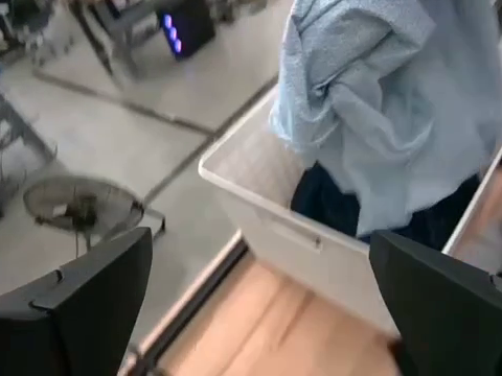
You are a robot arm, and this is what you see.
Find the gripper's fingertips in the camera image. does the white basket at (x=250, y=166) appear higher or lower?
Higher
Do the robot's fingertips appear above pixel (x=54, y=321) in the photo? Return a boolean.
True
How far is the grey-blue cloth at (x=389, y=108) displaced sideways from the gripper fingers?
13.6 centimeters to the right
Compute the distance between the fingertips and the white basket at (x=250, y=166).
41.7 centimeters
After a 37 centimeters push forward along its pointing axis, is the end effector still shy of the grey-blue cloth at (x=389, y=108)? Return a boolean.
False
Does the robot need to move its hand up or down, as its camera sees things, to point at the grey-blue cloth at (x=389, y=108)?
Up
